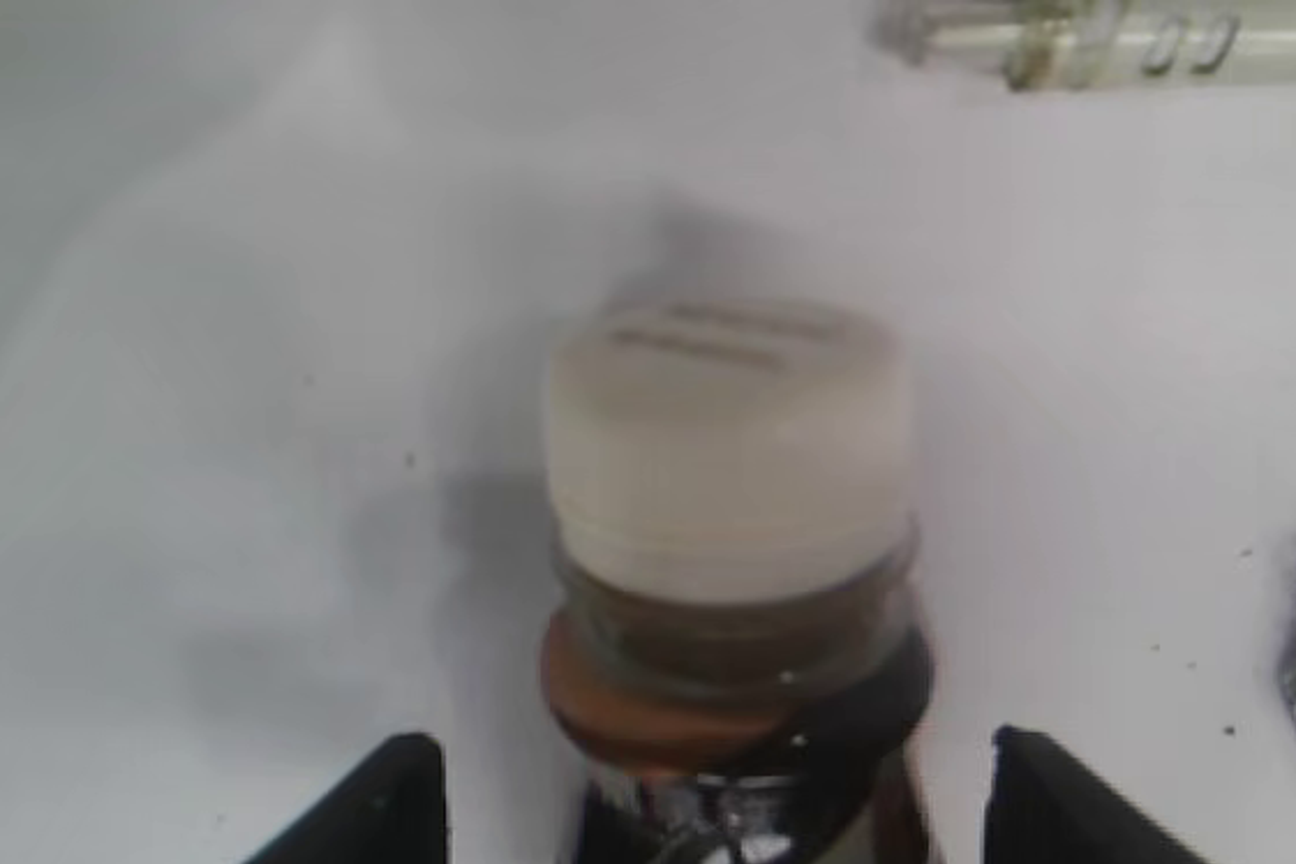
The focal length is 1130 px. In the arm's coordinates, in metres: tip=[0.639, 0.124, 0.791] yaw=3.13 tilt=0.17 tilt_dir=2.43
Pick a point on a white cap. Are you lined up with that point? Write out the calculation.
White cap: at (726, 440)
Where the gripper would land: (719, 816)
Offset right in the picture ≈ -0.002 m
Offset up in the picture ≈ 0.050 m
Picture right, in the arm's axes = (cos(yaw), sin(yaw)) = (cos(3.13), sin(3.13)) = (-1.000, 0.012)
Picture up, in the arm's axes = (-sin(yaw), cos(yaw)) = (-0.012, -1.000)
Move = offset right × picture right + offset up × picture up = -0.002 × (-1.000, 0.012) + 0.050 × (-0.012, -1.000) = (0.001, -0.050) m
Goal = tip + move = (0.639, 0.124) + (0.001, -0.050) = (0.640, 0.074) m
Length of the move = √(0.001² + (-0.050)²) = 0.050 m
Lined up (within 0.02 m)? 0.050 ≥ 0.02, so no
